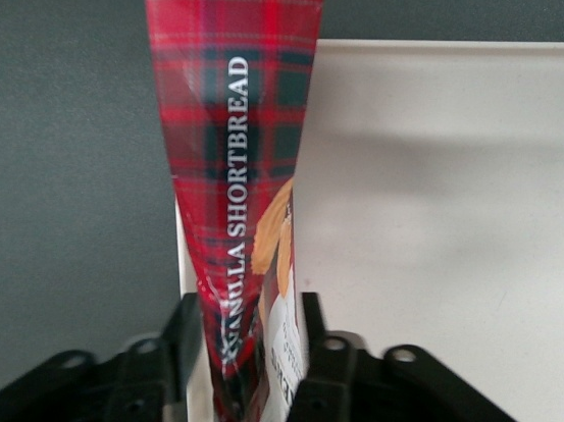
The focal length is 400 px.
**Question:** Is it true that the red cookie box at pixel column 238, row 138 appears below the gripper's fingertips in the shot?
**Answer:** No

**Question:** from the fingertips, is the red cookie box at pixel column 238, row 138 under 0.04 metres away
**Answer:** No

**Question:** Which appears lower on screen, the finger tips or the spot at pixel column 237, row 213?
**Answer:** The finger tips

